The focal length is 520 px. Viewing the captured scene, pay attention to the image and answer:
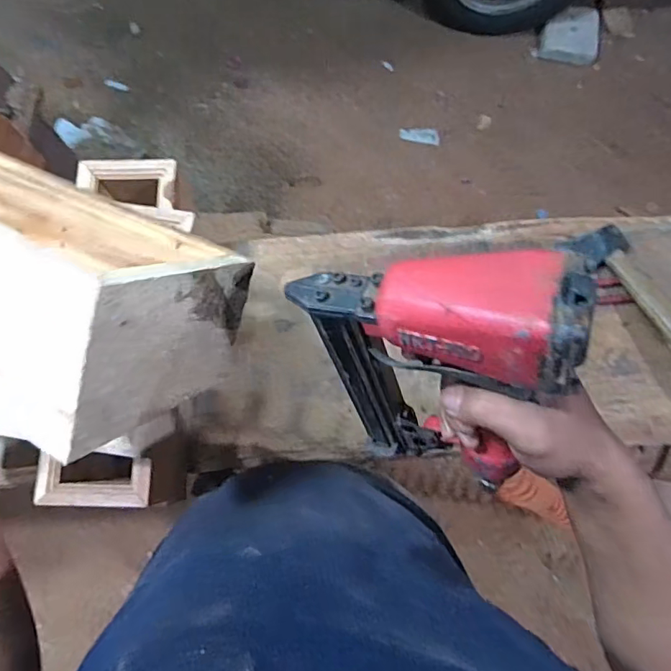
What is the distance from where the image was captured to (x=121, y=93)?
6.386 ft

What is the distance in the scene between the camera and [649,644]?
0.387 metres

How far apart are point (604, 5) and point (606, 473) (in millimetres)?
2406

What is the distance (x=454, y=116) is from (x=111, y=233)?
181.2 cm

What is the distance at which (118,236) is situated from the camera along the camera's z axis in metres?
0.385

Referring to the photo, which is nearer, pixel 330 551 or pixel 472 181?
pixel 330 551

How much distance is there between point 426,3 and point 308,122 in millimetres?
648

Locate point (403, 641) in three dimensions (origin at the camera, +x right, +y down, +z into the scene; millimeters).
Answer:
(33, 149, 263)

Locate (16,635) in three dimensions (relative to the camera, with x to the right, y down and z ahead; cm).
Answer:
(-22.4, 21.0, 36.0)

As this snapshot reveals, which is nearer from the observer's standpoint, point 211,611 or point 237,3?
point 211,611

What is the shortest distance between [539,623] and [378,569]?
1.298 meters

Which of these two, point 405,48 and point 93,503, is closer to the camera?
point 93,503

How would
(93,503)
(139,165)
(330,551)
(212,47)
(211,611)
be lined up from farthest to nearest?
(212,47)
(139,165)
(93,503)
(330,551)
(211,611)

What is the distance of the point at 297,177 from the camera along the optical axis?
6.410ft

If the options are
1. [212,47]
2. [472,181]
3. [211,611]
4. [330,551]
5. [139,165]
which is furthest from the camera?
[212,47]

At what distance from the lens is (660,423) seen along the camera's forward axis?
896 mm

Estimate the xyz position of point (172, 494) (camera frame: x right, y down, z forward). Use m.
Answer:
(-0.271, 0.260, 0.851)

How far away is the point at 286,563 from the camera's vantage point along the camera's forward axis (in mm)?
327

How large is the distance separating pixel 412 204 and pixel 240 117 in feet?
2.545

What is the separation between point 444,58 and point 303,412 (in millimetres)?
1761

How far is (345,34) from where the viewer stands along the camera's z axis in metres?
2.066

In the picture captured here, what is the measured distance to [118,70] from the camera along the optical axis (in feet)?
6.389

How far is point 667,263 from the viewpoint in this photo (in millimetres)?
984
